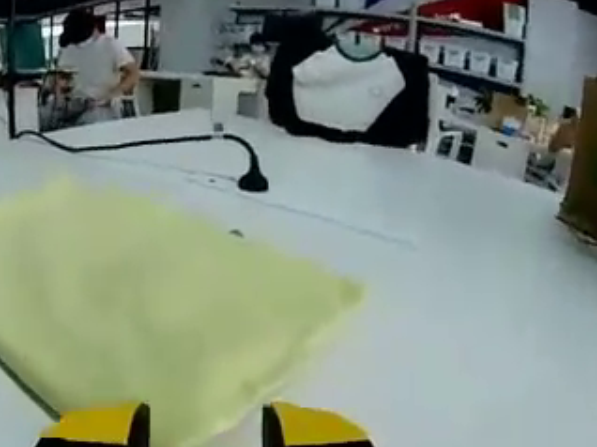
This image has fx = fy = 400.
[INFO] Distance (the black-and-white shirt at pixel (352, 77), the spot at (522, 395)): 0.988 metres.
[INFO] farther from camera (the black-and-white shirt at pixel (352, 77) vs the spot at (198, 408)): The black-and-white shirt at pixel (352, 77).
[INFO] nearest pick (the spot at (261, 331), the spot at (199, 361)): The spot at (199, 361).
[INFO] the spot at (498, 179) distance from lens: 0.815 metres.
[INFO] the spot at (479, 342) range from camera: 0.252 metres.
